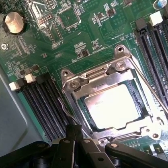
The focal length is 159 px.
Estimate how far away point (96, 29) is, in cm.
14.1
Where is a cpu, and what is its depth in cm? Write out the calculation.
Pixel: (113, 105)
Opposite edges: (92, 118), (132, 99)
Size in the image = sqrt((132 - 92)^2 + (118 - 99)^2) = 44 px
True size: about 4.2 cm
Depth = focal length * true size / size in the image = 159 * 4.2 / 44 = 15.2 cm
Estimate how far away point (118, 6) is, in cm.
13.1
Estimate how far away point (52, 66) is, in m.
0.161
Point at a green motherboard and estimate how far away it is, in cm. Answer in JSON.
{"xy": [65, 35], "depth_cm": 14.9}
